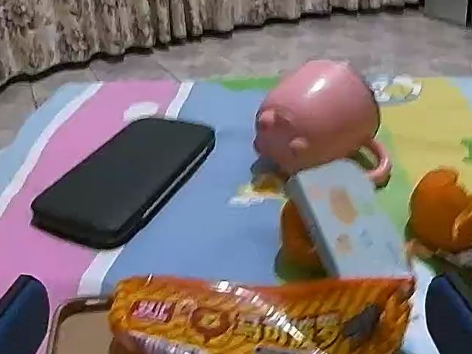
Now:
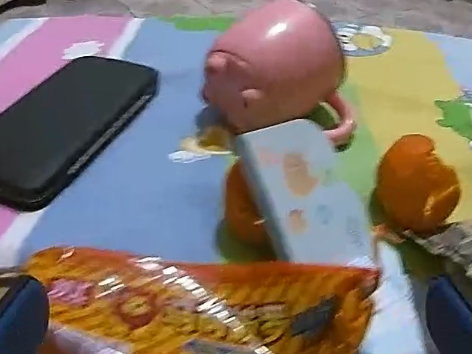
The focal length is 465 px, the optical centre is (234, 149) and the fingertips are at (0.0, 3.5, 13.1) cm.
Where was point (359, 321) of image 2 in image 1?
[399, 320]
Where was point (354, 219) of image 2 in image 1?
[393, 243]
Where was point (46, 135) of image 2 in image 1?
[118, 186]
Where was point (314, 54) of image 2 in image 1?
[350, 107]
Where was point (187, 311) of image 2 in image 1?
[254, 324]
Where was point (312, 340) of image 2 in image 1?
[360, 342]
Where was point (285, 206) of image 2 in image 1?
[333, 233]
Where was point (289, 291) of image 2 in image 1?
[339, 302]
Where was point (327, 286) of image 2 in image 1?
[370, 294]
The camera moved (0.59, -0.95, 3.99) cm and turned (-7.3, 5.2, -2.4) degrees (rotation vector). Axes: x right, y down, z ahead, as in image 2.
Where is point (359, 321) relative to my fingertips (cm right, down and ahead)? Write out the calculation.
In image 1: (399, 320)
Lens distortion: too large to triangulate
Estimated depth ≈ 15.6 cm
Right of the camera ≈ 4.5 cm
Down from the camera ≈ 6.2 cm
From the fingertips = (right, down, depth) − fingertips = (4.5, 6.2, 15.6) − (0.0, 3.5, 13.1) = (4.5, 2.7, 2.5) cm
Is that point where the fingertips would close? no
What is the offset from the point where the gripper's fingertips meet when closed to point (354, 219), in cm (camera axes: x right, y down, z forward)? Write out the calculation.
In image 1: (393, 243)
Lens distortion: too large to triangulate
Estimated depth ≈ 21.2 cm
Right of the camera ≈ 5.7 cm
Down from the camera ≈ 3.3 cm
From the fingertips = (right, down, depth) − fingertips = (5.7, 3.3, 21.2) − (0.0, 3.5, 13.1) = (5.7, -0.2, 8.1) cm
Is that point where the fingertips would close? no
